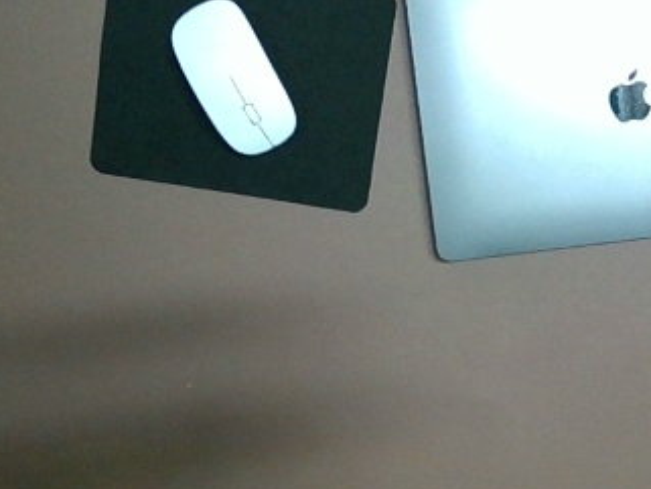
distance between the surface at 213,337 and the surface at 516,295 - 23.2 cm
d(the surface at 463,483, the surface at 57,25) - 45.7 cm
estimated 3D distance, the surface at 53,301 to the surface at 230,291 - 13.4 cm
